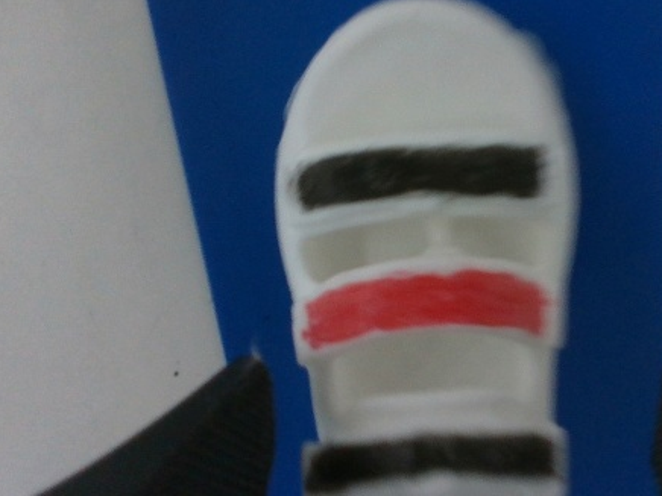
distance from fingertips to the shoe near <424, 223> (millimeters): 32
